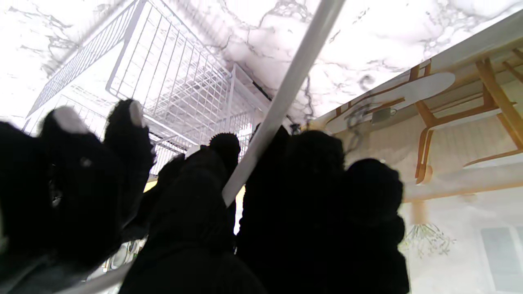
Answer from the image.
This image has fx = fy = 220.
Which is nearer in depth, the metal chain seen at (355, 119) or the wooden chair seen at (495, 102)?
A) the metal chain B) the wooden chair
B)
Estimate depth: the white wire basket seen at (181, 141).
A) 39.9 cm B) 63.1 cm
B)
